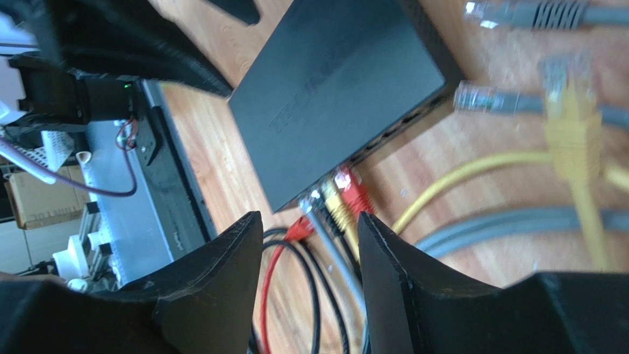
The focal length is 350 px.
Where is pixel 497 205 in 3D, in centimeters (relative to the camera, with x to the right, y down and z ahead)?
(8.9, 1.4, 16.9)

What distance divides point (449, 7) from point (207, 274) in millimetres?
164

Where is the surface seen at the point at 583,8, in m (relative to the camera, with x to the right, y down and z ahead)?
(0.099, -0.062, 0.128)

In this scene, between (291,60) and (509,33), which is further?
(291,60)

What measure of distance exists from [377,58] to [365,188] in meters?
0.078

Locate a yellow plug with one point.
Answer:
(570, 116)

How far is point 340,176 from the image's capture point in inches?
8.46

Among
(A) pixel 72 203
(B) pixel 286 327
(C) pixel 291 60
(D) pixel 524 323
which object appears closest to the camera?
(D) pixel 524 323

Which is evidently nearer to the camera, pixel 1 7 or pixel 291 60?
pixel 1 7

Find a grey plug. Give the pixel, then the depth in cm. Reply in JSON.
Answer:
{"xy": [307, 204], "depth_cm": 24.3}

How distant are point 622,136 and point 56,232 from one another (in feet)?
15.260

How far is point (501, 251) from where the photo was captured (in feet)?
0.562

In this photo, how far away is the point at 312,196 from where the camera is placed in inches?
9.33

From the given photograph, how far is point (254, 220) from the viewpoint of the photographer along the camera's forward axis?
131 mm

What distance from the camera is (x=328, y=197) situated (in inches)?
8.90

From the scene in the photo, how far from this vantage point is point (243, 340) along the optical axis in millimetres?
108

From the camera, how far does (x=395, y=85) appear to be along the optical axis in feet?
0.556

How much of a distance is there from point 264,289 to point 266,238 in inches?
2.10

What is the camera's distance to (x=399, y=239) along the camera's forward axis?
10.8 cm

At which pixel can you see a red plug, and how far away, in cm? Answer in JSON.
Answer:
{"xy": [351, 185], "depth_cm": 21.1}
